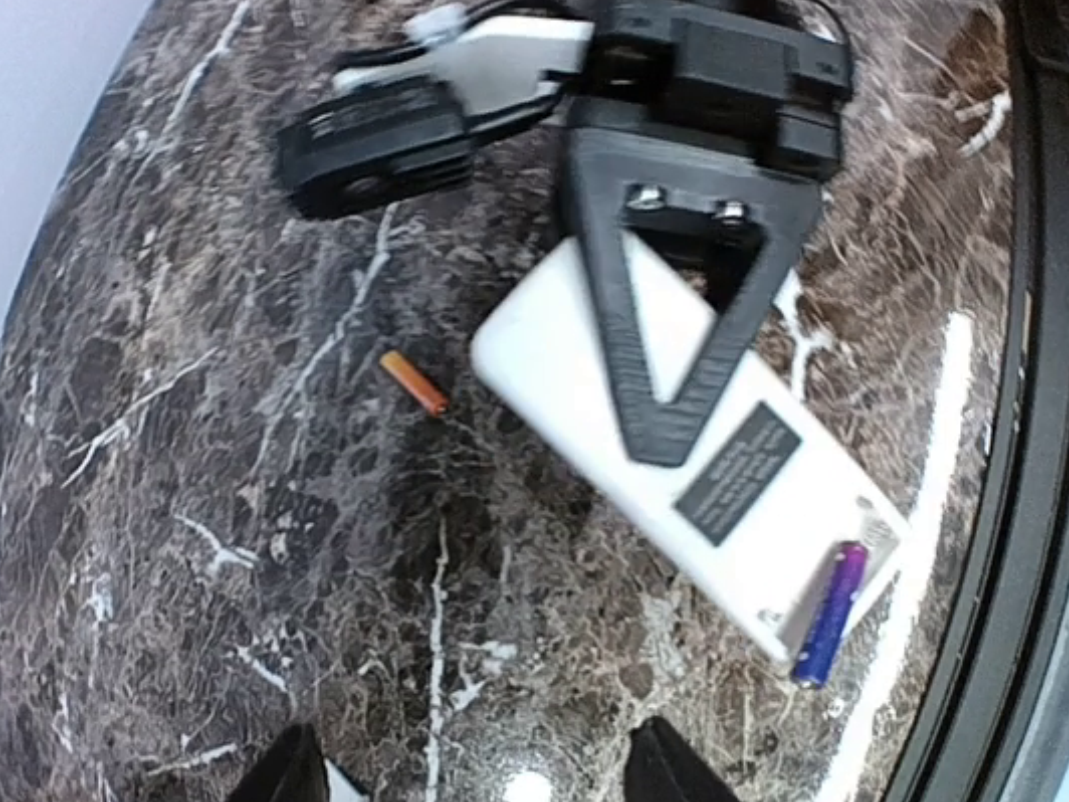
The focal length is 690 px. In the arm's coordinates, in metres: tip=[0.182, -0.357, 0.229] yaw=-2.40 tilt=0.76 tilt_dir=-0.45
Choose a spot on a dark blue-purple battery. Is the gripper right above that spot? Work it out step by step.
Dark blue-purple battery: at (810, 672)
Spot straight below the gripper: (639, 631)
Offset right in the picture ≈ 0.060 m
Offset up in the picture ≈ -0.003 m
Picture right, in the arm's axes = (cos(yaw), sin(yaw)) = (cos(-2.40), sin(-2.40)) = (-0.737, -0.675)
Picture up, in the arm's axes = (-sin(yaw), cos(yaw)) = (0.675, -0.737)
Move = offset right · picture right + offset up · picture up = 0.060 · (-0.737, -0.675) + (-0.003) · (0.675, -0.737) = (-0.046, -0.038) m
New position = tip + move = (0.182, -0.357) + (-0.046, -0.038) = (0.136, -0.395) m
Distance to move = √((-0.046)² + (-0.038)²) = 0.060 m
Lined up (within 0.02 m)? 0.060 ≥ 0.02, so no
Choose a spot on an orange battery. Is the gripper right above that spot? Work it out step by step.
Orange battery: at (394, 364)
Spot straight below the gripper: (639, 631)
Offset right in the picture ≈ -0.116 m
Offset up in the picture ≈ 0.136 m
Picture right, in the arm's axes = (cos(yaw), sin(yaw)) = (cos(-2.40), sin(-2.40)) = (-0.737, -0.675)
Picture up, in the arm's axes = (-sin(yaw), cos(yaw)) = (0.675, -0.737)
Move = offset right · picture right + offset up · picture up = -0.116 · (-0.737, -0.675) + 0.136 · (0.675, -0.737) = (0.177, -0.022) m
New position = tip + move = (0.182, -0.357) + (0.177, -0.022) = (0.359, -0.379) m
Distance to move = √(0.177² + (-0.022)²) = 0.178 m
Lined up (within 0.02 m)? 0.178 ≥ 0.02, so no
